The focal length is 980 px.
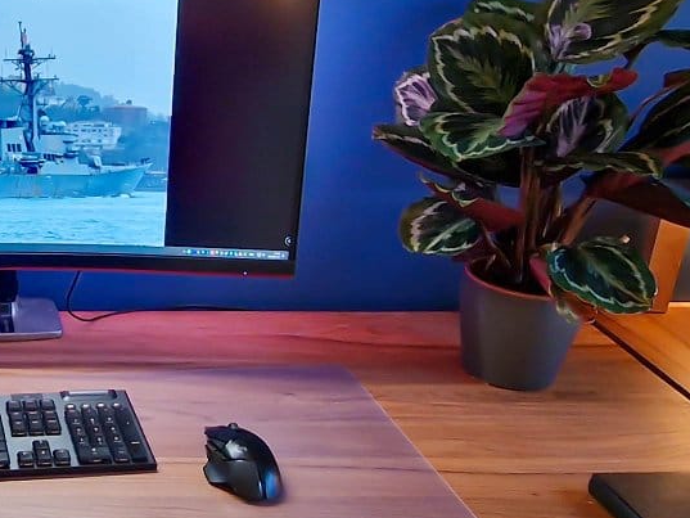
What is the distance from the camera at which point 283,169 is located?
1.24 metres

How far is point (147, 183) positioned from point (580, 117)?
46 cm

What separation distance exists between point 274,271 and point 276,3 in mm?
330

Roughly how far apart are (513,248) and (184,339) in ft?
1.36

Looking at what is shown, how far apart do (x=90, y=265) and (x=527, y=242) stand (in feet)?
1.70

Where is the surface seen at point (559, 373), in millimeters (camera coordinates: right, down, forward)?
(235, 138, 1377)

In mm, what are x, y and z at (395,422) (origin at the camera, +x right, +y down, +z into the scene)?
(40, 182, 1192)

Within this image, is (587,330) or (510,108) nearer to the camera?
(510,108)

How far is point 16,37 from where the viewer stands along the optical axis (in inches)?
42.3

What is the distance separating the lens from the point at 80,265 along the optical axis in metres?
1.20

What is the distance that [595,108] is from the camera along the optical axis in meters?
1.14

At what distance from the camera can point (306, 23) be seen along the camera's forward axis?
1.18m

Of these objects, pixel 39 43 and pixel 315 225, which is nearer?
pixel 39 43

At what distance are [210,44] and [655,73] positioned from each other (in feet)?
2.39

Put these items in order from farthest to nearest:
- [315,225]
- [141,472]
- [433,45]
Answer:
1. [315,225]
2. [433,45]
3. [141,472]

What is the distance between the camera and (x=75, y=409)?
1034mm

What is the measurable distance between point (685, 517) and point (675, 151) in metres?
0.36

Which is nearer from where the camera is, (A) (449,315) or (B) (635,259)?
(B) (635,259)

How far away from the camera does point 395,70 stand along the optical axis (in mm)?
1469

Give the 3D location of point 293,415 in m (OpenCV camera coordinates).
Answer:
(-0.07, 0.18, 1.16)

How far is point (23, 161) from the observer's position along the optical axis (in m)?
1.13

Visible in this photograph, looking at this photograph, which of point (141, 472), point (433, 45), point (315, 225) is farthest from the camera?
point (315, 225)

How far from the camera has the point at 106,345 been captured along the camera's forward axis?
125cm
